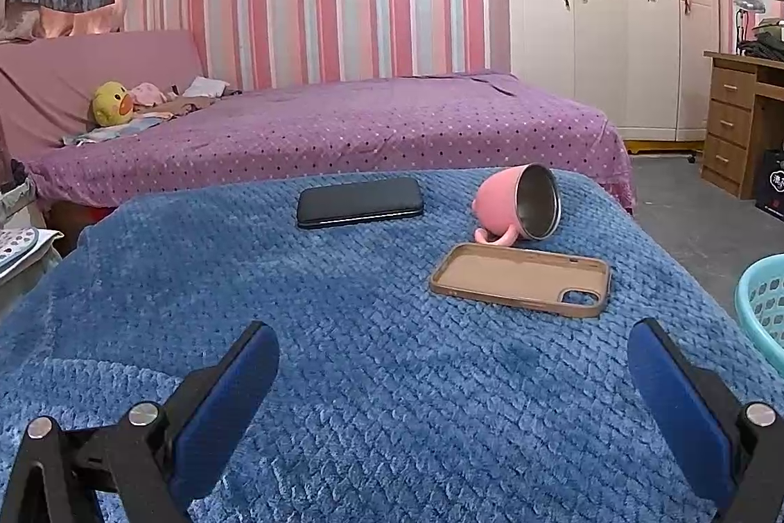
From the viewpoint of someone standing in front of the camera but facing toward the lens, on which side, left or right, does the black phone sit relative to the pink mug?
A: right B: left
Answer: A
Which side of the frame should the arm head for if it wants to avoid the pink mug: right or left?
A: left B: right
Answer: A
